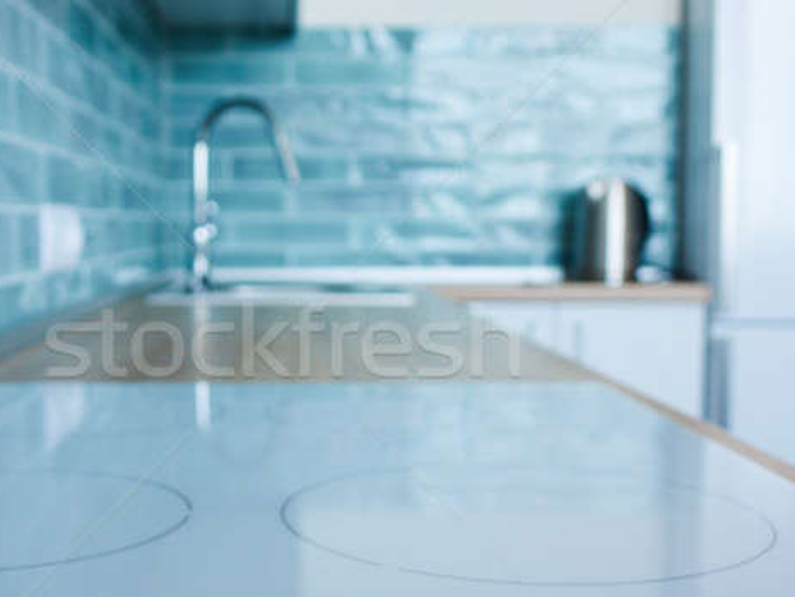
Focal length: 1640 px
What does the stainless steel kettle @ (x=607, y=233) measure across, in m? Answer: ~0.222 m
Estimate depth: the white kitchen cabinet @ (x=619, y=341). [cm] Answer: ~341.8 cm
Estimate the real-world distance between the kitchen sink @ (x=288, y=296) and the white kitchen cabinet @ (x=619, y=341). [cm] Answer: ~74.9 cm
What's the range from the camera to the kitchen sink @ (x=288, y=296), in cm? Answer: ~314.7 cm
